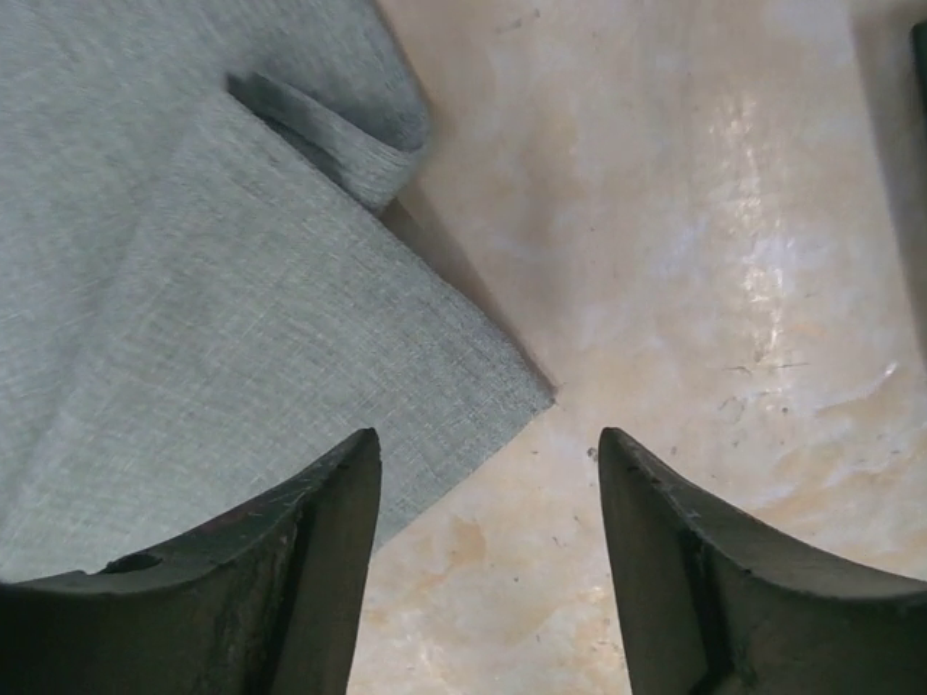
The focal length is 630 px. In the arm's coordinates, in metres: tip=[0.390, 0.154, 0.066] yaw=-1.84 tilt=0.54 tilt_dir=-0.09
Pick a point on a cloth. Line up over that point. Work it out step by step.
Cloth: pixel (170, 314)
Spot straight below the gripper: (509, 365)
Offset right in the image ~ -0.109 m
Offset up in the image ~ 0.014 m
Image right, in the arm's axes = (cos(yaw), sin(yaw)) = (cos(-1.84), sin(-1.84)) = (-0.266, -0.964)
Image up, in the arm's axes = (-sin(yaw), cos(yaw)) = (0.964, -0.266)
Move = offset right * image right + offset up * image up = -0.109 * (-0.266, -0.964) + 0.014 * (0.964, -0.266) = (0.042, 0.101) m
New position = tip + move = (0.390, 0.154) + (0.042, 0.101) = (0.432, 0.255) m
Distance to move = sqrt(0.042**2 + 0.101**2) = 0.109 m
Already lined up (within 0.02 m)? 0.109 >= 0.02, so no
